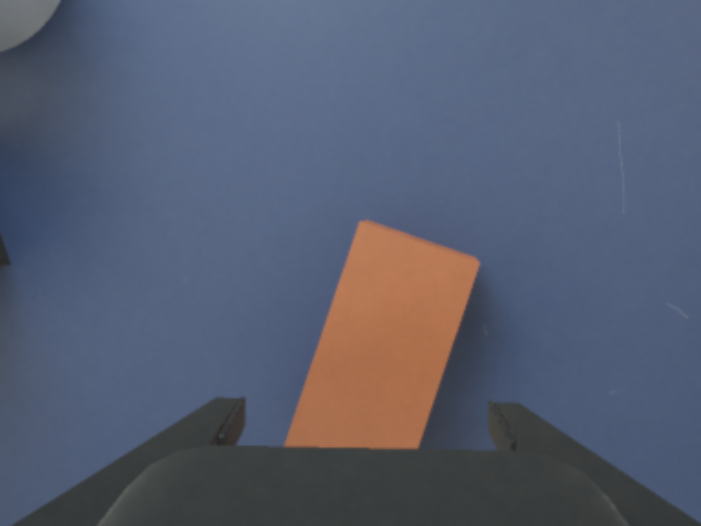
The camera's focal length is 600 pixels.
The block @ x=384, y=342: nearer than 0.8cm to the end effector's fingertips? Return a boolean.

false

